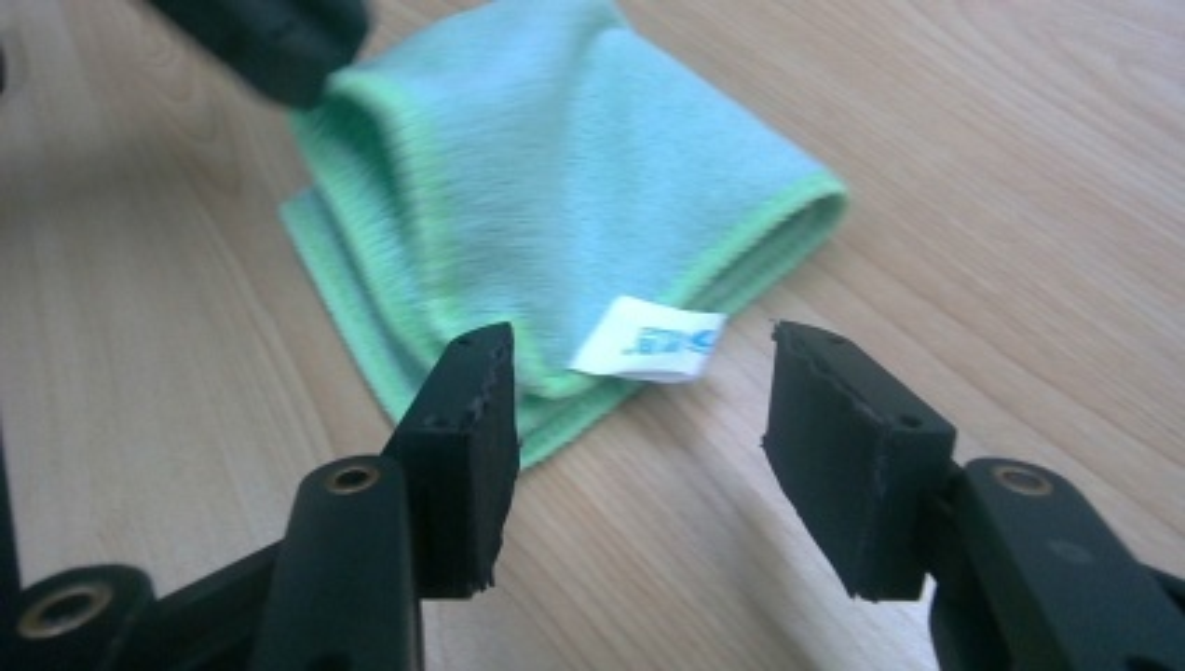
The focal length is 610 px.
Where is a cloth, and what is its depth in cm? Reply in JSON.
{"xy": [560, 169], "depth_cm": 16.3}
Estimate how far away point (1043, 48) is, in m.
0.186
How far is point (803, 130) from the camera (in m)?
0.188
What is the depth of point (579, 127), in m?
0.172
